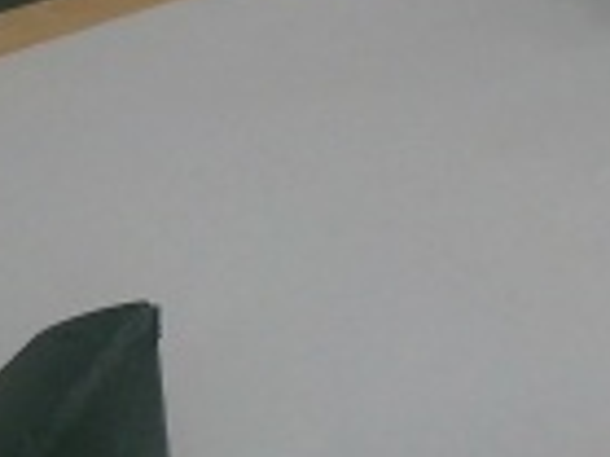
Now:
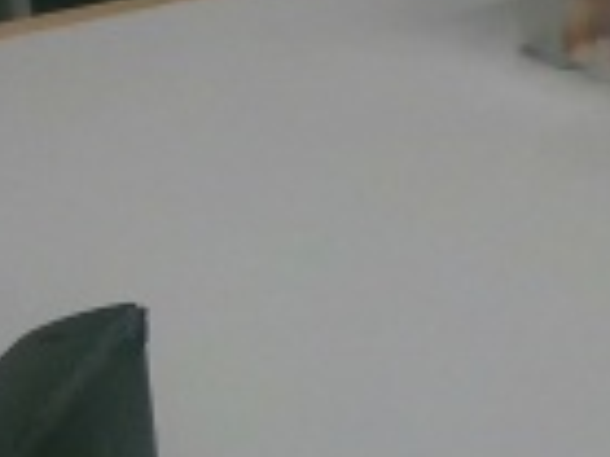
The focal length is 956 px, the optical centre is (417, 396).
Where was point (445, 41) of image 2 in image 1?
[596, 3]
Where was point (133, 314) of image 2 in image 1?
on the gripper
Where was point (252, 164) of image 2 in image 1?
[418, 179]
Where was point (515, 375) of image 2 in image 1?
out of view
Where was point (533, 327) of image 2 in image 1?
out of view
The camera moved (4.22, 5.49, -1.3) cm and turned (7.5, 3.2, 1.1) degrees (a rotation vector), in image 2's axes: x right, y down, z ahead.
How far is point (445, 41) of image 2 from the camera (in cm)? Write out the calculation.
In image 1: (596, 3)
Lens distortion: small
Without the rotation = (596, 3) rotated by (-7.5, -3.2, -1.1) degrees = (529, 143)
Shift in y = 143 − 41 = 102 px
Pixels from centre = 143 − 396 = -253 px
Depth = (focal length × move down − pixels from centre × move ahead) ÷ shift = (956 × 5.49 − (-253) × (-1.3)) ÷ 102 = (5248.44 − 328.9) ÷ 102 = 4919.54 ÷ 102 = 48.2 cm
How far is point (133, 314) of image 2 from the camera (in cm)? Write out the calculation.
In image 1: it moves with the camera, so can't triangulate
Depth ≈ 10.0 cm
